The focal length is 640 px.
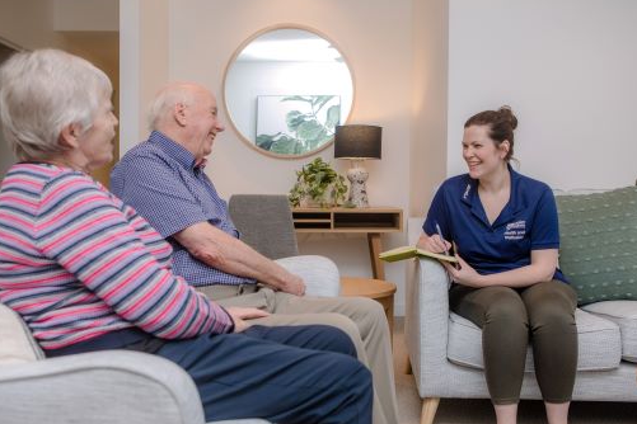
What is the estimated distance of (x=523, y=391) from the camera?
7.11 ft

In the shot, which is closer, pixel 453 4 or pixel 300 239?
pixel 453 4

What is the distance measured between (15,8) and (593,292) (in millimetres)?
5156

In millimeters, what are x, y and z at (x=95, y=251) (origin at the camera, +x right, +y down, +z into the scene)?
(-366, 66, 1065)

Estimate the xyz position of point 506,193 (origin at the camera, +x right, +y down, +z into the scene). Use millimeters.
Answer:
(683, -67, 2318)

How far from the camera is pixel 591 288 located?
8.11ft

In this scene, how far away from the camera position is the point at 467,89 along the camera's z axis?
3.19 meters

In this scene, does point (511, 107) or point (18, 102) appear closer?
point (18, 102)

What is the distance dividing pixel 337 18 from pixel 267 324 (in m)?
3.42

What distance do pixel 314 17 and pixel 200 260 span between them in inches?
125

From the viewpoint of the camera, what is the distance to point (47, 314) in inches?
44.3

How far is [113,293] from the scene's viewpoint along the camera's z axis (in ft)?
3.57

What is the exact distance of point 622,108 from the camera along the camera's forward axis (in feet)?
10.5

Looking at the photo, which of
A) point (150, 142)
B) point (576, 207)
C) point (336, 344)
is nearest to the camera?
point (336, 344)

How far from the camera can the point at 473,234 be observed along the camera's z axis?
230 centimetres

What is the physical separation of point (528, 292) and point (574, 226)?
1.84 feet

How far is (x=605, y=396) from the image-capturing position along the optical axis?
2.17 metres

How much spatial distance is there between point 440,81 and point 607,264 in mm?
1380

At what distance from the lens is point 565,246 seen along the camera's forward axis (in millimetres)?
2545

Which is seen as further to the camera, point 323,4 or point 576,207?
point 323,4

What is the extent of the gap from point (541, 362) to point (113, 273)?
1407 mm

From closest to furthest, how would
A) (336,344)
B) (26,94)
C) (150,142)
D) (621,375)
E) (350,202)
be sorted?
1. (26,94)
2. (336,344)
3. (150,142)
4. (621,375)
5. (350,202)

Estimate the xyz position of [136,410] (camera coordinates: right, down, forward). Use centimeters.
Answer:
(-25, 28, 90)
